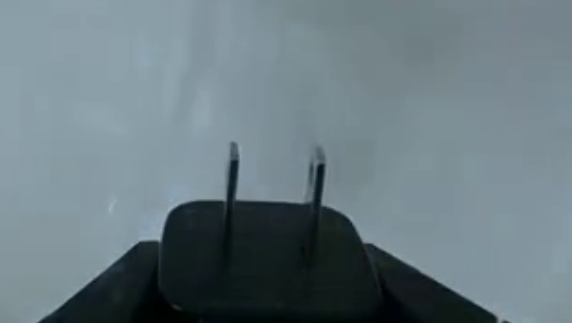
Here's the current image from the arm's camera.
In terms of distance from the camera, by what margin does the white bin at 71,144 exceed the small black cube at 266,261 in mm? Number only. 84
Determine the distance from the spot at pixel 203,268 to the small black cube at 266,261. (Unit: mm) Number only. 9
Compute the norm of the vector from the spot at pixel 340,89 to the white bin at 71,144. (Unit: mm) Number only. 78
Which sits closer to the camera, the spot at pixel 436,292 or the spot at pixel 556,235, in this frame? spot at pixel 436,292
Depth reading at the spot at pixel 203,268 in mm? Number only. 82
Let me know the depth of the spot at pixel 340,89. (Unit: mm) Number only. 166
